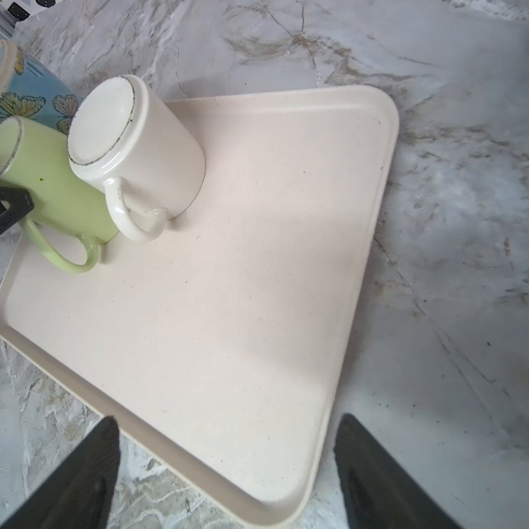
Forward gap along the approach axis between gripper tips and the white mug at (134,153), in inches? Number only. 5.8
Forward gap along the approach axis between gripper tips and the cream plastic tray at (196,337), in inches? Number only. 4.6
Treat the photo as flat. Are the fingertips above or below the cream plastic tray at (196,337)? below
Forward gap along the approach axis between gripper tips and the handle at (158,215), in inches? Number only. 6.7
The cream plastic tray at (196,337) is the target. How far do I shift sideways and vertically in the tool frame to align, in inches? 1.0 left, 2.4 down
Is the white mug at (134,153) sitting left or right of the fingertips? left
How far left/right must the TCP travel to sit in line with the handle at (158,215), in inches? 2.3 left
